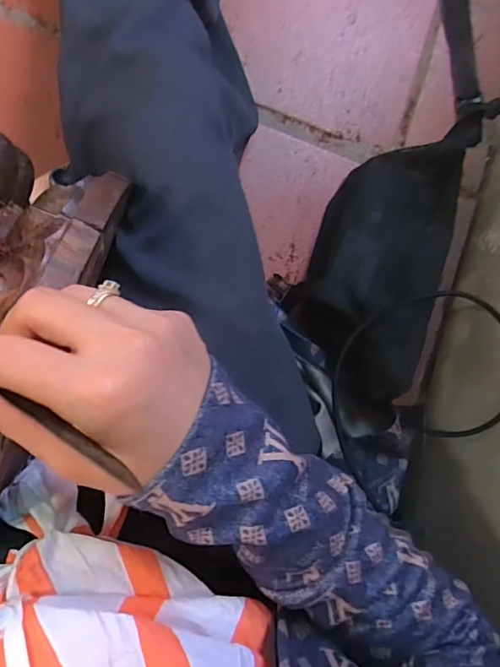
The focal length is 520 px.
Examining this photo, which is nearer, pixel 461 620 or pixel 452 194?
pixel 461 620

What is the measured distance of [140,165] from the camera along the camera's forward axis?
13.88 inches

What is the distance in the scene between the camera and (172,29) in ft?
1.28

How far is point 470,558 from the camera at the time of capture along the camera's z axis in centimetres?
47.9

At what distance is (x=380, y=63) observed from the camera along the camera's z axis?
1.934 feet

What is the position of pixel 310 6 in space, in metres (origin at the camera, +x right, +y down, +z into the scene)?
(0.066, -0.360, 0.573)

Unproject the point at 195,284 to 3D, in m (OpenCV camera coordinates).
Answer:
(-0.036, -0.032, 0.342)

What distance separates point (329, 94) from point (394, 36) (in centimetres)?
10.2

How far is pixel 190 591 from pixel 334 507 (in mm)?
94

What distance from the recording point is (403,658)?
0.905 feet

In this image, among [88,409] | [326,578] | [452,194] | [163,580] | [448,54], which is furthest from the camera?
[448,54]

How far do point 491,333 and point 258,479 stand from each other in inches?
14.48

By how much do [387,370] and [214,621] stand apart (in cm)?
31.1

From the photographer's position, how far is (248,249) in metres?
0.38

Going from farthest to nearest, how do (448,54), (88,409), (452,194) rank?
1. (448,54)
2. (452,194)
3. (88,409)

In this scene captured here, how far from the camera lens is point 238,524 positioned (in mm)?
228

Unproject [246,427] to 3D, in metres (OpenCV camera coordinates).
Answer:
(-0.002, 0.042, 0.231)

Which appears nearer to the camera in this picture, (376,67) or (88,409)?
(88,409)

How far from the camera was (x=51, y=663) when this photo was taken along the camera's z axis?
23.4 cm

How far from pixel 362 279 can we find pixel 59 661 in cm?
40.6

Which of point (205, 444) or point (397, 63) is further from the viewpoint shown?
point (397, 63)

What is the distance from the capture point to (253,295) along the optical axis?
372 mm

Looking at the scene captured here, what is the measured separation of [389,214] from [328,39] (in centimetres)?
21.9
